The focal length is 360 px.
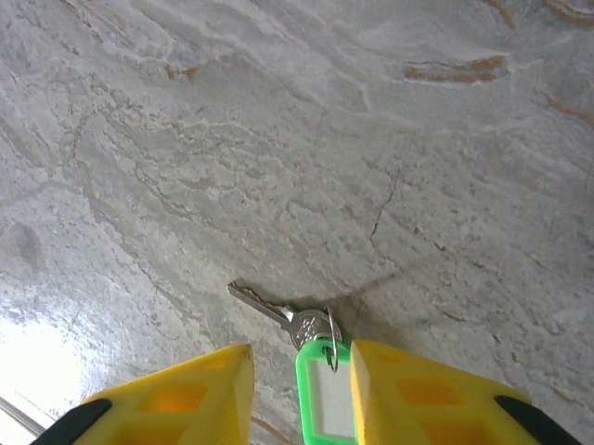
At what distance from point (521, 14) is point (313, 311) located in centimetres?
9.6

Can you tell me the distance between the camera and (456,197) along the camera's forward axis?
9.6 centimetres

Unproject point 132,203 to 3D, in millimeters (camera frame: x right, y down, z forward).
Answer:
(-60, -7, 131)

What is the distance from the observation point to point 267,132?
0.11 m

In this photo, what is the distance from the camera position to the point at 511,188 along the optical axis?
9.2cm

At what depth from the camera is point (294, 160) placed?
109mm

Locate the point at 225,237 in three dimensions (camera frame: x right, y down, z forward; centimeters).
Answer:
(-2.4, 0.5, 12.1)

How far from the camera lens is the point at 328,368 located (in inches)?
4.66

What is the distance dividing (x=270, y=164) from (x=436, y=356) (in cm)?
7.6

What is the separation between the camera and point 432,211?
99mm

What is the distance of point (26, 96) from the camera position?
13.7cm

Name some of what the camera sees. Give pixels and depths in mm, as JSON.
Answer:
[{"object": "green tag", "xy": [325, 404], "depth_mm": 122}]

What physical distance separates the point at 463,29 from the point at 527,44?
0.01 metres

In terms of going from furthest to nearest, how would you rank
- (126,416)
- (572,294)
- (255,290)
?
(255,290)
(572,294)
(126,416)

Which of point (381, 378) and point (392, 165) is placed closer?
point (381, 378)

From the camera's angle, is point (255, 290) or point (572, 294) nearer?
point (572, 294)

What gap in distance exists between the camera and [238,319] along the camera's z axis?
0.13 meters

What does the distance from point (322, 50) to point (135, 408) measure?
3.75 inches
